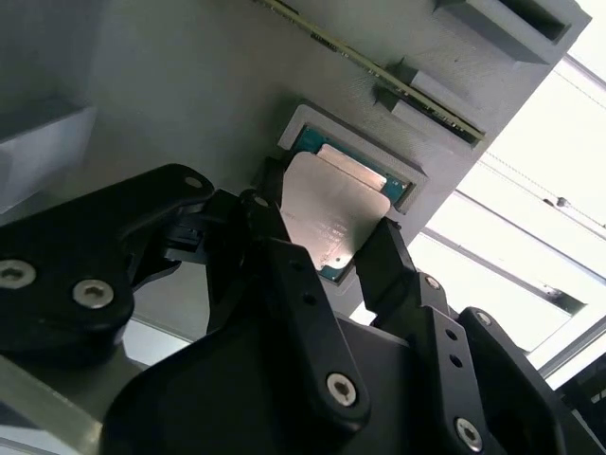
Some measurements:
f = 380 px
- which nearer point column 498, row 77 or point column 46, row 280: Point column 46, row 280
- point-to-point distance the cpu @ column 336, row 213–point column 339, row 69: 53 mm
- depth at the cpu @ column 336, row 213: 144 mm
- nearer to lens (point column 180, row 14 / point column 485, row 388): Point column 485, row 388
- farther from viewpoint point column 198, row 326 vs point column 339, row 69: Point column 198, row 326
